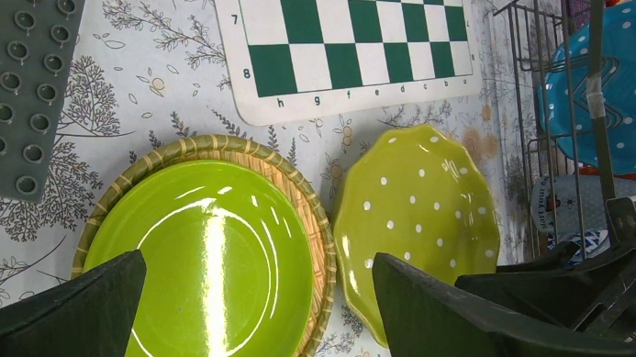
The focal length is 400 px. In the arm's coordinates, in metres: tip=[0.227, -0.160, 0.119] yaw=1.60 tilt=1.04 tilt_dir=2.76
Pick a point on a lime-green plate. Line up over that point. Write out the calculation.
Lime-green plate: at (414, 214)
Spot straight below the gripper: (165, 249)
Gap right in the picture ~ 0.238 m
Gap up in the picture ~ 0.025 m
Picture right, in the arm's axes = (cos(yaw), sin(yaw)) = (cos(1.60), sin(1.60)) = (-0.029, 1.000)
Picture up, in the arm's axes = (-sin(yaw), cos(yaw)) = (-1.000, -0.029)
Move = gap right * picture right + gap up * picture up = 0.238 * (-0.029, 1.000) + 0.025 * (-1.000, -0.029) = (-0.032, 0.237) m
New position = tip + move = (0.227, -0.160) + (-0.032, 0.237) = (0.195, 0.077) m
Length of the move = sqrt((-0.032)**2 + 0.237**2) = 0.239 m
Already lined up (within 0.02 m)? 0.239 >= 0.02, so no
